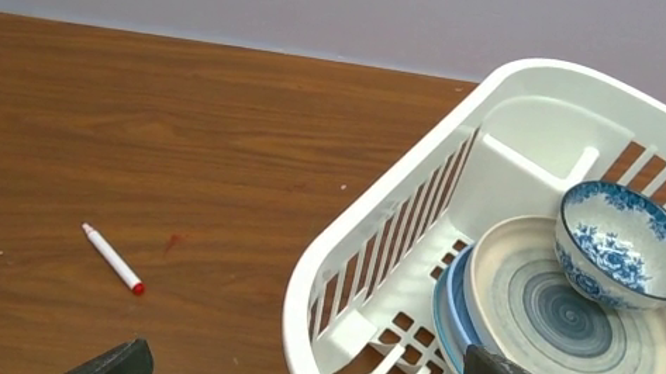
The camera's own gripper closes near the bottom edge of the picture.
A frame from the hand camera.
the thin white pen located at (96,239) forward offset from the fingertips along the gripper's axis (metres):
0.243
lateral correction for the thin white pen located at (96,239):
left
the basket located at (544,127) depth from viewpoint (metres):
0.487
the basket located at (544,127) left-right relation to gripper:
right
